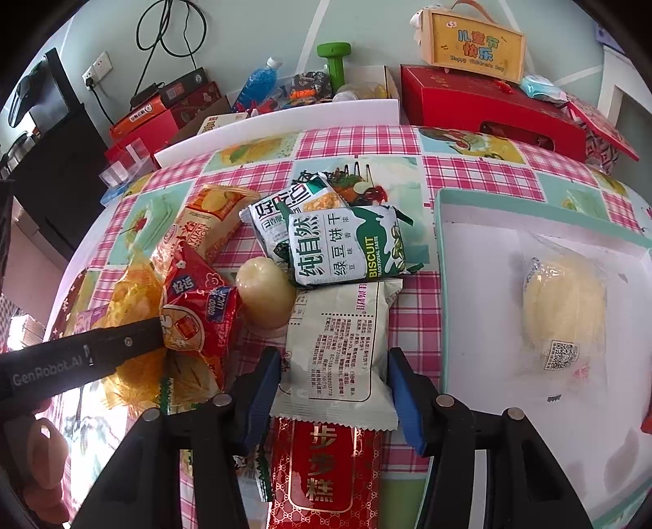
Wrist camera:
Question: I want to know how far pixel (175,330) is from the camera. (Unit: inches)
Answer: 5

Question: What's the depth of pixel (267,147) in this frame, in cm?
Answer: 25

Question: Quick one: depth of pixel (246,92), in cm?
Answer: 41

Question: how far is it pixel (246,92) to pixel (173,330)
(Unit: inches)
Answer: 22

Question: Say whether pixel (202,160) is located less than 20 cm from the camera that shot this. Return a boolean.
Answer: False

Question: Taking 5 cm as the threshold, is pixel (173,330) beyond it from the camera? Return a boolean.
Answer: True

